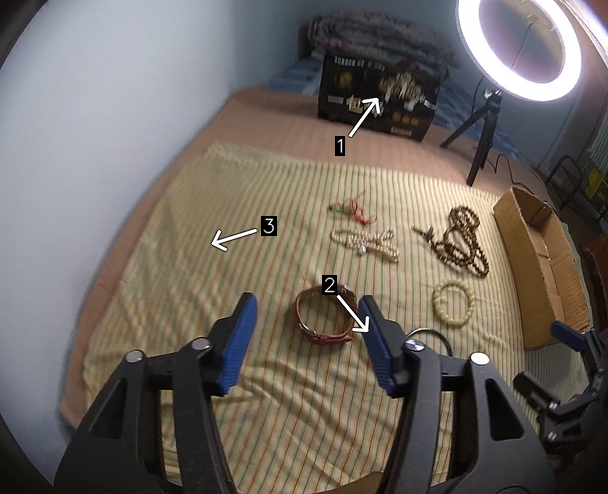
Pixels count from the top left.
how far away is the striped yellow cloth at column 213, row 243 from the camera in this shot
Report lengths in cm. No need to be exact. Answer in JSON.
{"answer_cm": 25}
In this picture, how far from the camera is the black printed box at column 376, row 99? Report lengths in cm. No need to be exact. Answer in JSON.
{"answer_cm": 38}
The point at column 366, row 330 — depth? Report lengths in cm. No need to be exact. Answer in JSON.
{"answer_cm": 9}
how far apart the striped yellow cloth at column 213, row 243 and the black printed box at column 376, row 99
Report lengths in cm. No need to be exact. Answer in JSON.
{"answer_cm": 39}
